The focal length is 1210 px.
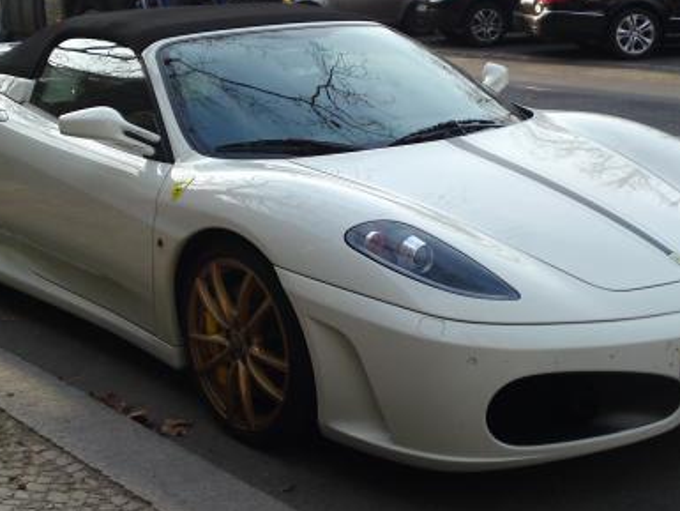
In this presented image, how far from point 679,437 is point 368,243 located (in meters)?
1.26

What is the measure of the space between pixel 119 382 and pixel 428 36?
16.1 meters

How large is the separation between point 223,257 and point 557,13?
1244cm

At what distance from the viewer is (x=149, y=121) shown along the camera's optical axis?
4.35m

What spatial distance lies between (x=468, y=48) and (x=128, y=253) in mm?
14205

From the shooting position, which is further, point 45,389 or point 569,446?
point 45,389

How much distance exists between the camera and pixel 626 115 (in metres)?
10.4

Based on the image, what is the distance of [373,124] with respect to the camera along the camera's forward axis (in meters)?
4.36

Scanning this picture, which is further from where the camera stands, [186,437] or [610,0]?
[610,0]

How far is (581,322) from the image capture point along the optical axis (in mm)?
3284

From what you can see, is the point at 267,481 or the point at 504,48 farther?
the point at 504,48

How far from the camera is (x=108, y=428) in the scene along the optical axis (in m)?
3.87

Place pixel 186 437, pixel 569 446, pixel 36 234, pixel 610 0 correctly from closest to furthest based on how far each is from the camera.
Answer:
pixel 569 446
pixel 186 437
pixel 36 234
pixel 610 0

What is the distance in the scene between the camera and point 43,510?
10.9 ft

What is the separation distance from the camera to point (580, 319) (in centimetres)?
329

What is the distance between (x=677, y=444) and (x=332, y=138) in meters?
1.53

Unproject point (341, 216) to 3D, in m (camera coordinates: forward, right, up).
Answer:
(3.57, 0.01, 0.12)

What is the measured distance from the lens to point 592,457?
149 inches

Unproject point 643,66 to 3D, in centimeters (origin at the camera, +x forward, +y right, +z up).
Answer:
(1469, 372, 231)

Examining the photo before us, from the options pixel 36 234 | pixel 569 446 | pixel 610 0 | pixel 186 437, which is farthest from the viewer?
pixel 610 0

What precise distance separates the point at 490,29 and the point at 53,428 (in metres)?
14.8

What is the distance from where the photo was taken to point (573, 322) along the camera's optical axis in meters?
3.28

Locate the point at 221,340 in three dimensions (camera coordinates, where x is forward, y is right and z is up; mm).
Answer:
(3895, -380, -272)
